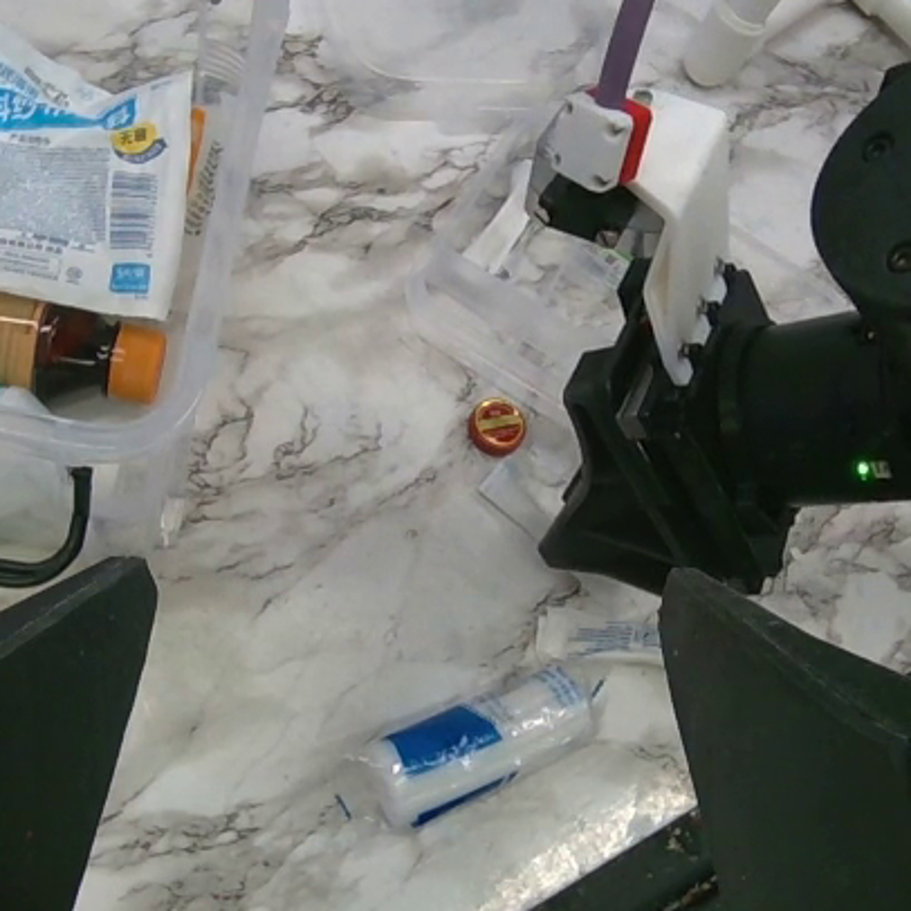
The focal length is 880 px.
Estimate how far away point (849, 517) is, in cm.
44.2
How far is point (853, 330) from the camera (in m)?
0.241
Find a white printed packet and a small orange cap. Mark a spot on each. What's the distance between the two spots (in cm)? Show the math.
White printed packet: at (52, 178), depth ≈ 31.4 cm
Small orange cap: at (137, 362), depth ≈ 32.5 cm
Gap in the image plane ≈ 7.1 cm
Depth gap = 32.5 - 31.4 = 1.1 cm
Total distance = √(gap in the image plane² + depth gap²) = √(7.1² + 1.1²) = 7.2 cm
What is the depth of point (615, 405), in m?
0.254
